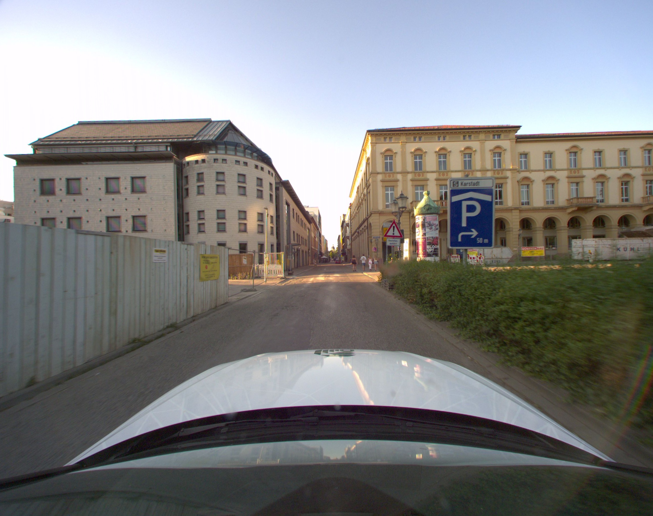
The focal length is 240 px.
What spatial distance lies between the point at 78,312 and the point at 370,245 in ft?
109

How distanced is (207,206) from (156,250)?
20222mm

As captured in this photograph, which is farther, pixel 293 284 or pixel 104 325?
pixel 293 284

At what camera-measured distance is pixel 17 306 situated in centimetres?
295

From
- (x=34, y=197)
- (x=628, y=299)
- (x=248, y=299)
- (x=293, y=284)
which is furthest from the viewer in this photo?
(x=34, y=197)

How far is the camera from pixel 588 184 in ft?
105

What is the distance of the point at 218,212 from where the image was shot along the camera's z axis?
23193 millimetres

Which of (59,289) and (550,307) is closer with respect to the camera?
(550,307)

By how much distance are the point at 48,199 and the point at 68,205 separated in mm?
1966

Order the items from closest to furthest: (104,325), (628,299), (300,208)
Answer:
(628,299), (104,325), (300,208)

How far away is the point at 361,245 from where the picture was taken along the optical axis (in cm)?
4490

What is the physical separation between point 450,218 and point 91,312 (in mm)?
6966

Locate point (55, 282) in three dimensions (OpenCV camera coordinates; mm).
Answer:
(-3769, 344, 3339)

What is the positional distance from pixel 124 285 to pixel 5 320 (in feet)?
5.22

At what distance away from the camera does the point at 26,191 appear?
22.8 m

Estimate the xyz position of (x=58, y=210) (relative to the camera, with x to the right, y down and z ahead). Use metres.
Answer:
(-25.44, -4.23, 22.81)

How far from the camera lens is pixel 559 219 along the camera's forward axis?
106 ft

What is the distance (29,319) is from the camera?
306cm

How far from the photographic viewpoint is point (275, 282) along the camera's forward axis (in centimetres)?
1640

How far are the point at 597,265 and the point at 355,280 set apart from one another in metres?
13.2

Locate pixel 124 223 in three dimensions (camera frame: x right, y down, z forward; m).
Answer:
(-19.28, -3.08, 22.82)

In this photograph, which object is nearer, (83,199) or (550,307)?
(550,307)

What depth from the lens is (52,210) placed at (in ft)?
75.0
